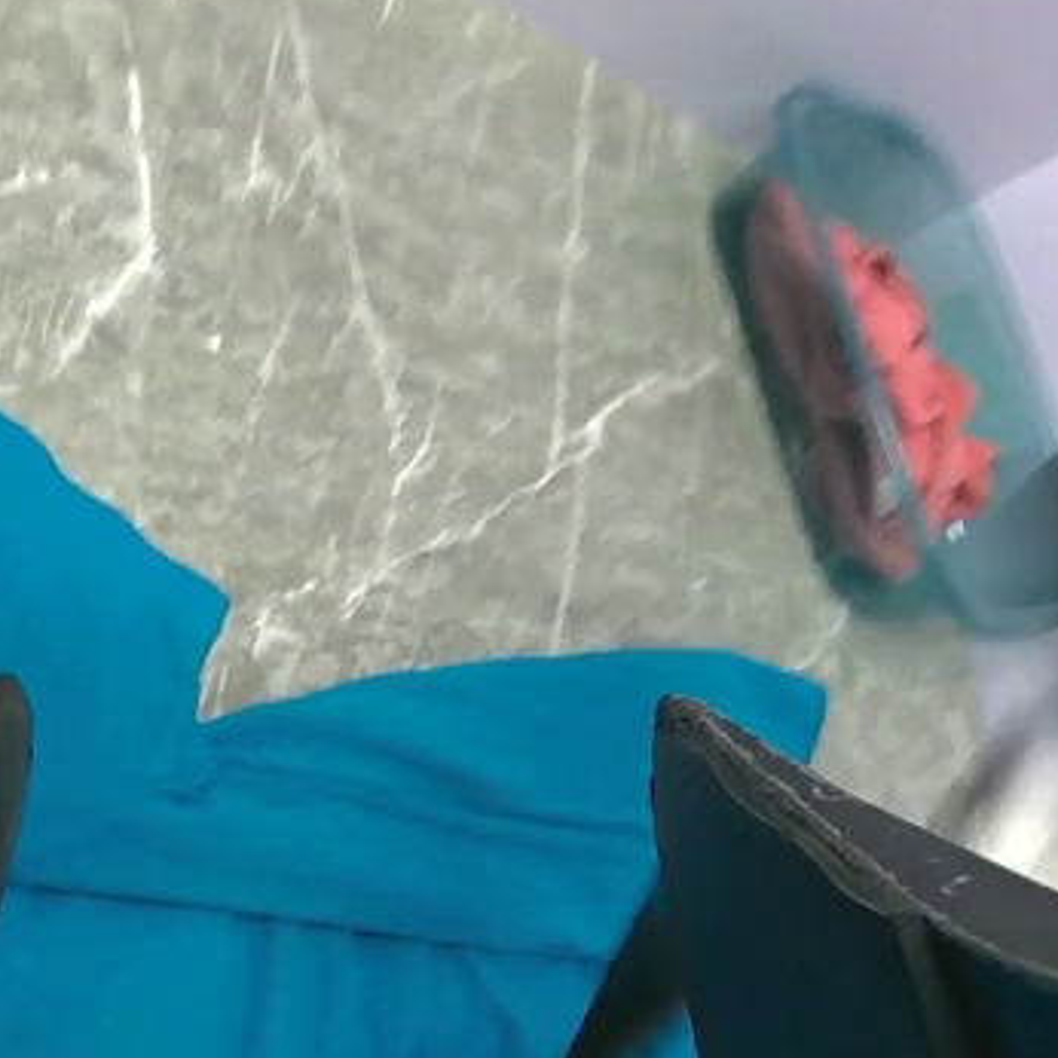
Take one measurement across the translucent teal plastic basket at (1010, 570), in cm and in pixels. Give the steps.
Real span ≈ 35.3 cm
Opposite edges: (799, 87), (987, 630)
Span in the image = sqrt((987 - 799)^2 + (630 - 87)^2) = 575 px
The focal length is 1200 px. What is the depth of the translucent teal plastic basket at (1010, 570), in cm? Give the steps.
Distance from the camera = focal length * real span / span in the image = 1200 * 35.3 / 575 = 73.7 cm
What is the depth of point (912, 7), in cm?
73.6
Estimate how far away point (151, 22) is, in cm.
53.1
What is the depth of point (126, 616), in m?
0.432
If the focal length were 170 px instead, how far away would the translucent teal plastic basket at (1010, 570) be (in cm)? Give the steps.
Distance from the camera = focal length * real span / span in the image = 170 * 35.3 / 575 = 10.4 cm
